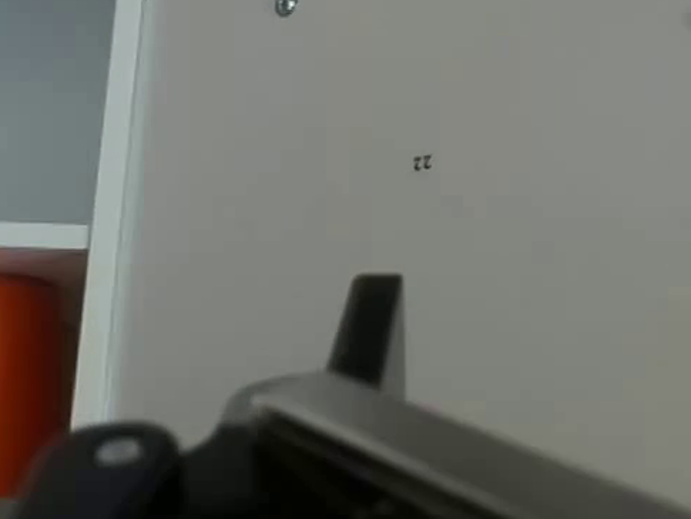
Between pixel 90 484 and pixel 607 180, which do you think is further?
pixel 607 180

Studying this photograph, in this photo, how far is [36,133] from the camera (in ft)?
2.168

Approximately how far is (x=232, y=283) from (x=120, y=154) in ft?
0.228

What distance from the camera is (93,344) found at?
0.374m

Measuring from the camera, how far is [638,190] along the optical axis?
285mm

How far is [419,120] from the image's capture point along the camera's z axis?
32.9 centimetres

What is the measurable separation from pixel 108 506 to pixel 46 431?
343 millimetres

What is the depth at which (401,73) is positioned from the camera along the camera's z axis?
337 millimetres

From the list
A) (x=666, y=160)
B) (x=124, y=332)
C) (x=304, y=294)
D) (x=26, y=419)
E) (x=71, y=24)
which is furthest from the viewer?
(x=71, y=24)

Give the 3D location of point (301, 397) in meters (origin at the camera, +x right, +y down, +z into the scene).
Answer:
(-0.004, 0.014, 0.112)

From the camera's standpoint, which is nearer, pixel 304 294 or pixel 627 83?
pixel 627 83

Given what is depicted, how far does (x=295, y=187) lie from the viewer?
351 mm

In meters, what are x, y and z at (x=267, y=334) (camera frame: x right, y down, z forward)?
(-0.024, 0.023, 0.345)

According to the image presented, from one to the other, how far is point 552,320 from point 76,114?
1.473ft

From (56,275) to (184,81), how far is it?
3.79 inches

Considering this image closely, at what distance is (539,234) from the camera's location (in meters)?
0.299

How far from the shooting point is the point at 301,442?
109 millimetres

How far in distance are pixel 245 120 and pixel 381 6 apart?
62 millimetres

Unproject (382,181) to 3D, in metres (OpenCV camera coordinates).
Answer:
(0.012, -0.025, 0.332)

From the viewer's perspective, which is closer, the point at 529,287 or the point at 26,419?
the point at 529,287

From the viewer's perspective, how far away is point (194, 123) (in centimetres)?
37.8

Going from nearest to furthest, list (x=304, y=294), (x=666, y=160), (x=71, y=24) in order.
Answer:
1. (x=666, y=160)
2. (x=304, y=294)
3. (x=71, y=24)

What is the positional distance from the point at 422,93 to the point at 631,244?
0.088m
